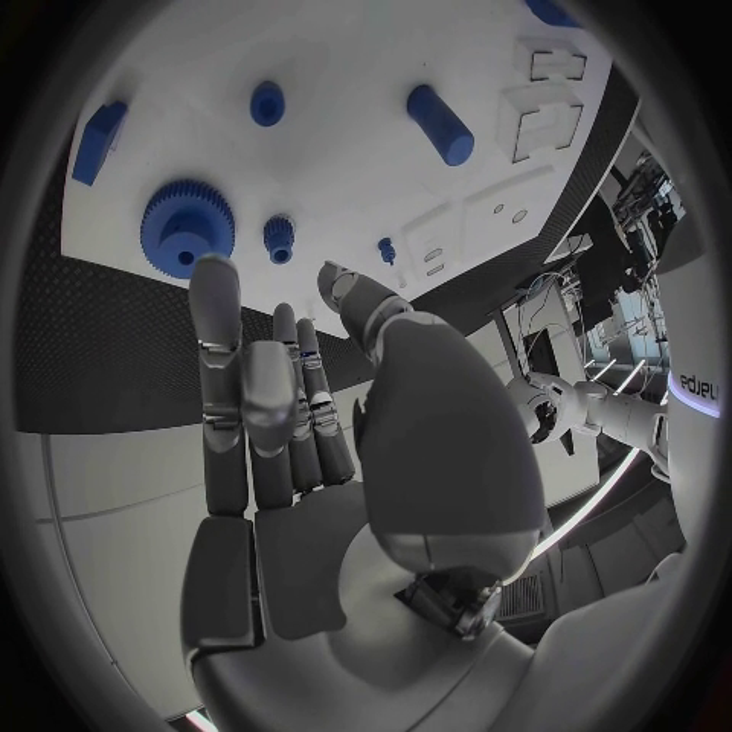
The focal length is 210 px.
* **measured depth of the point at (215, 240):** 0.10 m
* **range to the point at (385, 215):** 0.16 m
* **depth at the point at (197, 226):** 0.09 m
